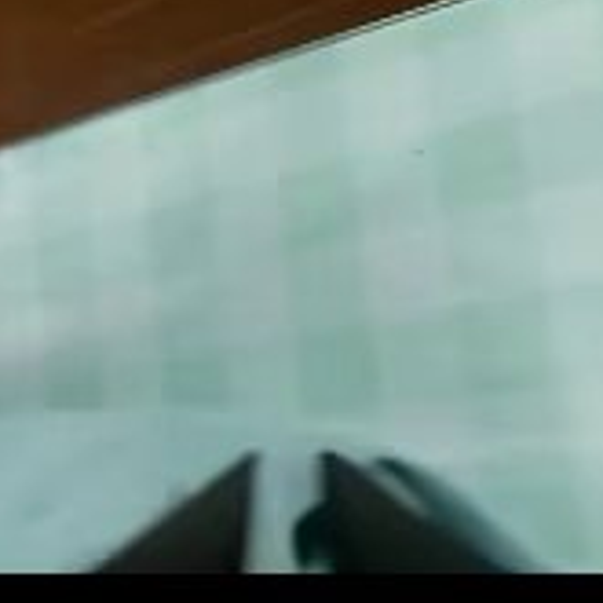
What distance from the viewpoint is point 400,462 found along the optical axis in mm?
371

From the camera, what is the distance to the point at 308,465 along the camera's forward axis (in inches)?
15.31

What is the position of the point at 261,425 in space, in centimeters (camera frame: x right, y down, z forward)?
(-1.9, 6.0, 40.4)

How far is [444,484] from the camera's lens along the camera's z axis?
36.1cm

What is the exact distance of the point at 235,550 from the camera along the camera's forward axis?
6.23 inches

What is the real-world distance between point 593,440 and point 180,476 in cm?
19.7

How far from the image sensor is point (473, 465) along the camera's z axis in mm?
357

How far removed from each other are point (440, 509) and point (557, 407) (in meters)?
0.066

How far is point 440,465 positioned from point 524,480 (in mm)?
36

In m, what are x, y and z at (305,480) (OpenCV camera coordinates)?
(0.002, 0.083, 0.388)

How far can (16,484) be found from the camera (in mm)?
463

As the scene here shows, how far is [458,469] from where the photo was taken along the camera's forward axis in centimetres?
35.9

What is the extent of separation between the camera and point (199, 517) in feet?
0.503

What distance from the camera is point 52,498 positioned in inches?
17.71

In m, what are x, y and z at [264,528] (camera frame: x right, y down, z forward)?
(-0.017, 0.106, 0.391)
